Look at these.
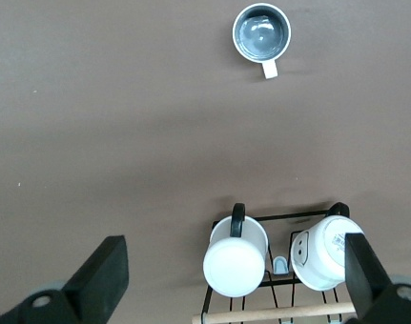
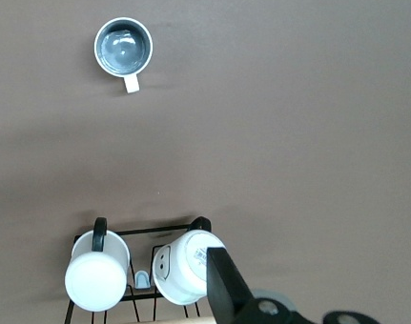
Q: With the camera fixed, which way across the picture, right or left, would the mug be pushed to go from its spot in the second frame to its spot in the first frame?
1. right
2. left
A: 1. right
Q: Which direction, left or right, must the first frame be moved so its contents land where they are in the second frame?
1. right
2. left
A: 2. left
